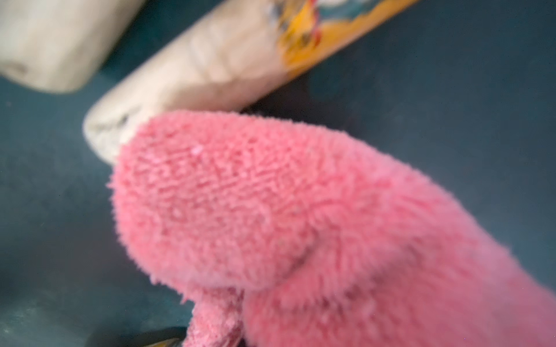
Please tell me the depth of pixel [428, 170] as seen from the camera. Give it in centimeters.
8.1 cm
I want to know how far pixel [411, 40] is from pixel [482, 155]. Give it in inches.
2.1 in
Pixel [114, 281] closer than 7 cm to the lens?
nope
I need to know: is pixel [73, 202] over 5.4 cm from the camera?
yep
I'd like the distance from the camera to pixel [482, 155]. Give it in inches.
3.0 in
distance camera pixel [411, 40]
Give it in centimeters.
6.2 cm
